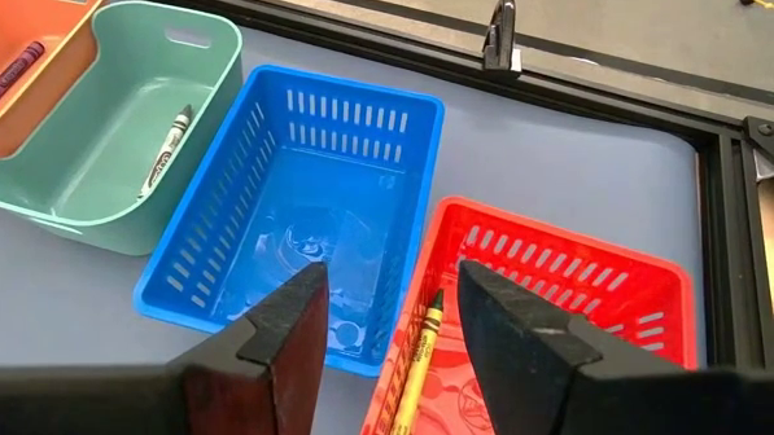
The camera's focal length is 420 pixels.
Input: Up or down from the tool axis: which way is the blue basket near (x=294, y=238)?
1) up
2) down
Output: 2
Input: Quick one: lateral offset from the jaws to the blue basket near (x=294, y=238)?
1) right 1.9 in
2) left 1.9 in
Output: 2
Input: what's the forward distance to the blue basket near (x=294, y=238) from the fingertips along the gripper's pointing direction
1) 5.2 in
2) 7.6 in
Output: 1
